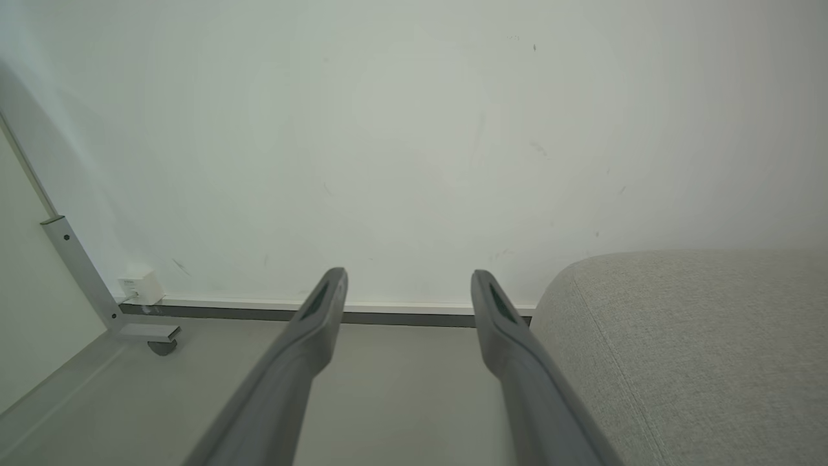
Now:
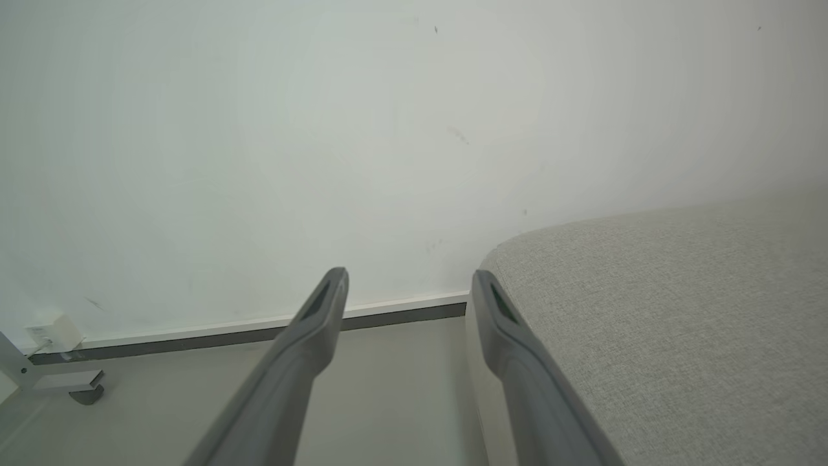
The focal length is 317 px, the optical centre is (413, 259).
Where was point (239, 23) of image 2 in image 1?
[353, 29]
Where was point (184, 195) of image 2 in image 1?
[276, 180]
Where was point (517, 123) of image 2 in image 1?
[603, 145]
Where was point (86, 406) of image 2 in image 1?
[160, 356]
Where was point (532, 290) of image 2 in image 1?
[615, 311]
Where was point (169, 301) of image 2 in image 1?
[244, 273]
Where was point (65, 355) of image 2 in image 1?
[145, 308]
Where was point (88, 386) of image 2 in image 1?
[166, 338]
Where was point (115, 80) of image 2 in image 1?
[235, 70]
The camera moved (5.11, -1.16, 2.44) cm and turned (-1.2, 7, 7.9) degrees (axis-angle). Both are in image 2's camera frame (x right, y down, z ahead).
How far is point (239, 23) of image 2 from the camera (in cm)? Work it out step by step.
In image 1: (353, 29)
Lens distortion: too large to triangulate
Estimated depth ≈ 46.6 cm
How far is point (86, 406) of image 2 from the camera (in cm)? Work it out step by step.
In image 1: (160, 356)
Lens distortion: too large to triangulate
Estimated depth ≈ 69.2 cm
